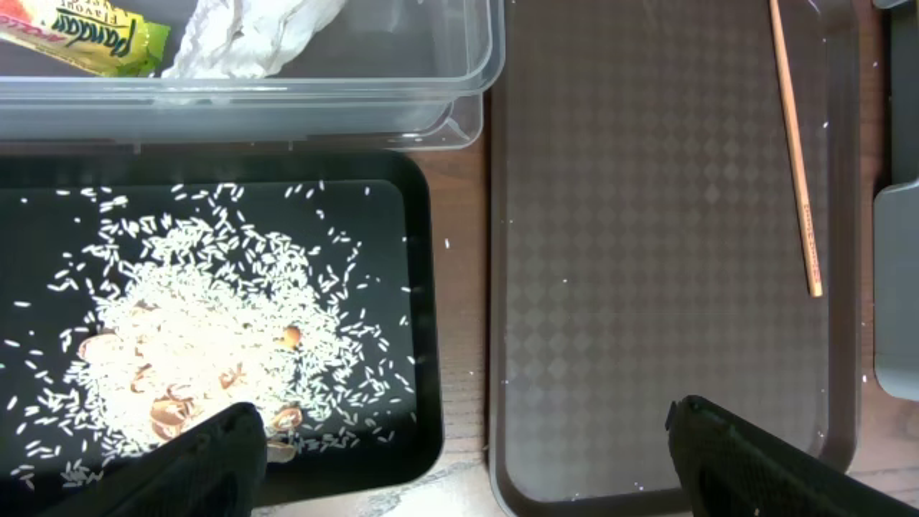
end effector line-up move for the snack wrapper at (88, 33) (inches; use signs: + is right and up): [-8, +3]
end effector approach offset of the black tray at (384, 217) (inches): 8
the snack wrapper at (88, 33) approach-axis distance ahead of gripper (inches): 8
